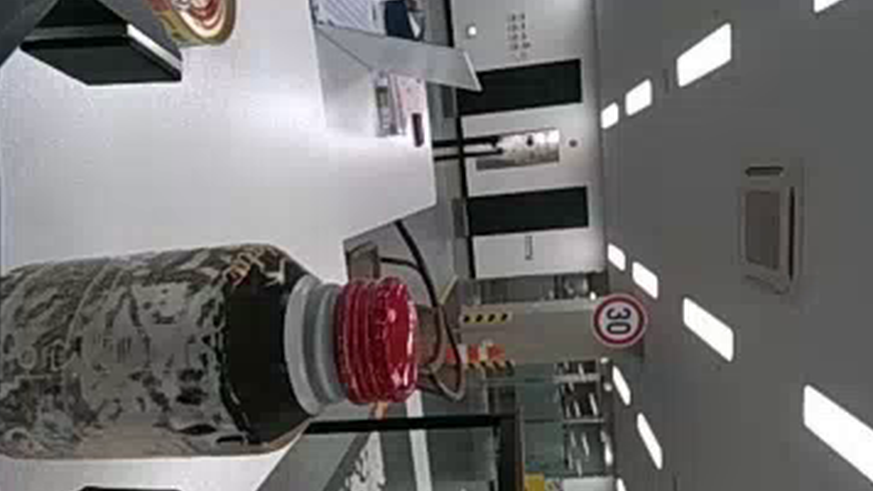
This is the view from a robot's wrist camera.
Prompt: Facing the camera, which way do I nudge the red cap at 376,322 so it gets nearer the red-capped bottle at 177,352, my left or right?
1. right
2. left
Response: 1

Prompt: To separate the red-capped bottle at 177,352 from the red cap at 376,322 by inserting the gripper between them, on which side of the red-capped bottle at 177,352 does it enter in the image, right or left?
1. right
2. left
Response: 1

